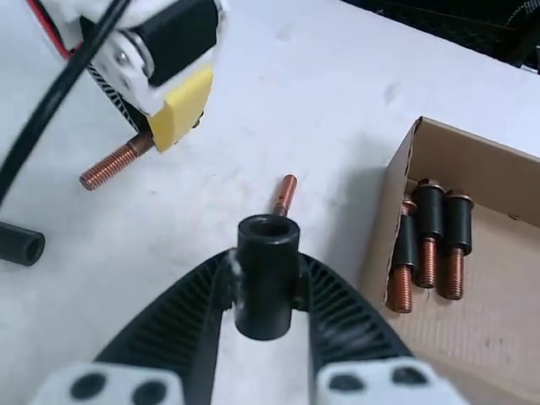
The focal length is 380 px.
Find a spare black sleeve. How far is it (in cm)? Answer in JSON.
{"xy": [21, 244], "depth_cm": 19.0}
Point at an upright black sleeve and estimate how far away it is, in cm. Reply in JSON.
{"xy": [267, 254], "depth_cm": 11.0}
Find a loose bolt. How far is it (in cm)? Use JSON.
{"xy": [286, 193], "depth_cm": 24.1}
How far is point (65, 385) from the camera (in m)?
0.07
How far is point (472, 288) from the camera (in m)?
0.23
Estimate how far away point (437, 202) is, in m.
0.24
